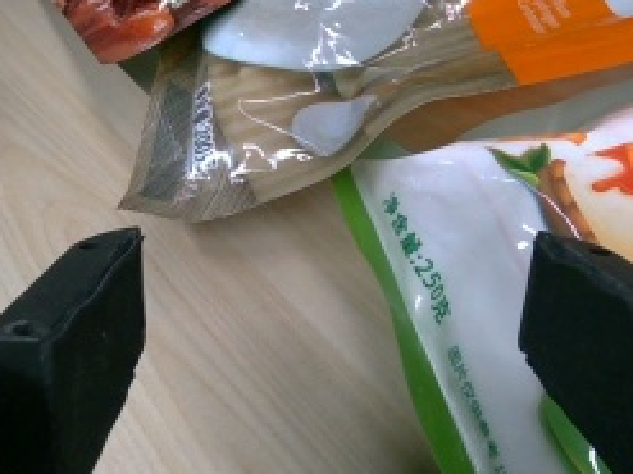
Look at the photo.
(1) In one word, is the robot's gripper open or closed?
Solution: Open
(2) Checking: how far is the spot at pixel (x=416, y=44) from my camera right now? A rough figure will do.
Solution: 172 millimeters from the camera.
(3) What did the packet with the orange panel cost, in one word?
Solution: Unknown
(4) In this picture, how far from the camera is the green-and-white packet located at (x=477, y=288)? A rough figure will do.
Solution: Roughly 128 millimeters.
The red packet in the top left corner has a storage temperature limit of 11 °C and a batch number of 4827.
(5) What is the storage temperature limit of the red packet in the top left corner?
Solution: The red packet's storage temperature limit is 11 °C.
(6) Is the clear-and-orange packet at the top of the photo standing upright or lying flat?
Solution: It is lying flat.
